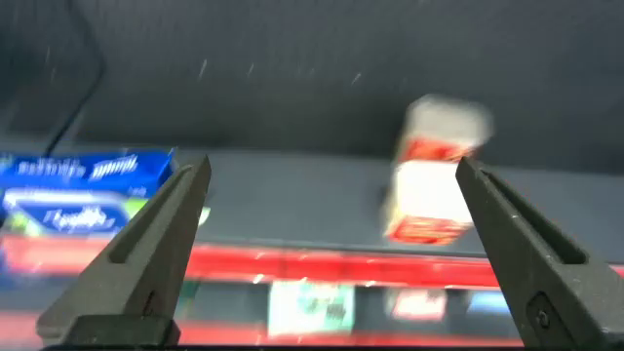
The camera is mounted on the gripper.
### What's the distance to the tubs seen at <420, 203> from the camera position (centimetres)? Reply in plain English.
It's about 31.5cm away.

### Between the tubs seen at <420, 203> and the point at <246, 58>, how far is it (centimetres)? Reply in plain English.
I get 34.0cm.

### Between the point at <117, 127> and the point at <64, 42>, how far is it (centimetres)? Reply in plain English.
Somewhere around 17.0cm.

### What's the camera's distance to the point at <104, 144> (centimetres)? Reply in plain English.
That's 41.4cm.

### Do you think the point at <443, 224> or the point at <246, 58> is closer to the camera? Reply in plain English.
The point at <443, 224> is in front.

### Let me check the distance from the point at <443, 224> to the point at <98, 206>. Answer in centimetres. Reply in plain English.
Looks like 32.6cm.

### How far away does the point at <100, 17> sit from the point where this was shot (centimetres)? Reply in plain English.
44.6cm.

